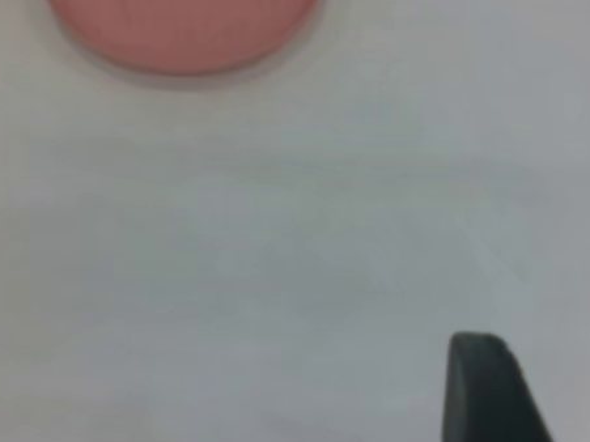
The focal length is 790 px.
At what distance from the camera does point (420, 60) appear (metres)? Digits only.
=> 0.558
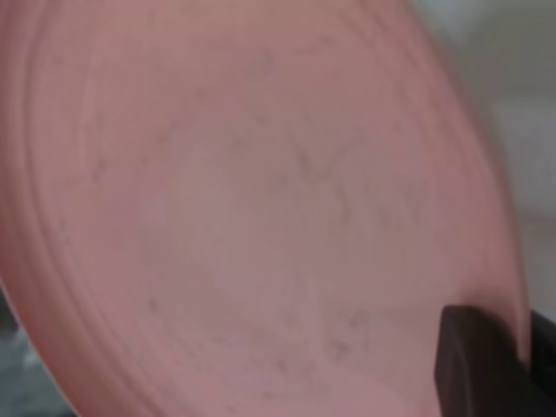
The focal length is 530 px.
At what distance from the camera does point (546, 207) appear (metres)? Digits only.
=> 0.161
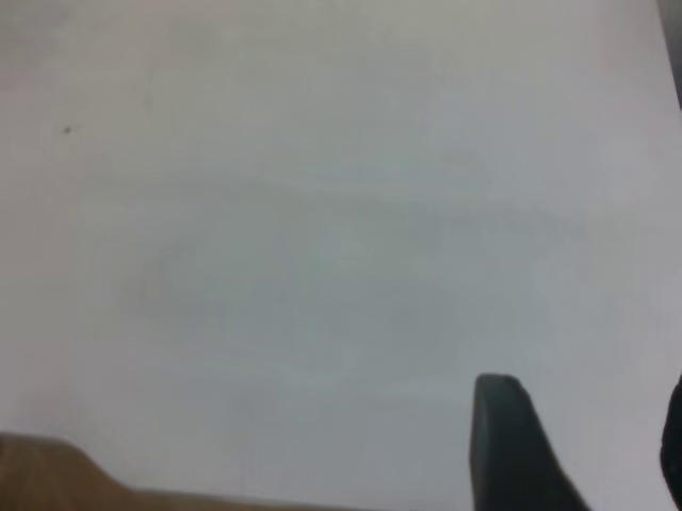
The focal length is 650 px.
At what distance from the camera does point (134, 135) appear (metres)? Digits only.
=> 0.543
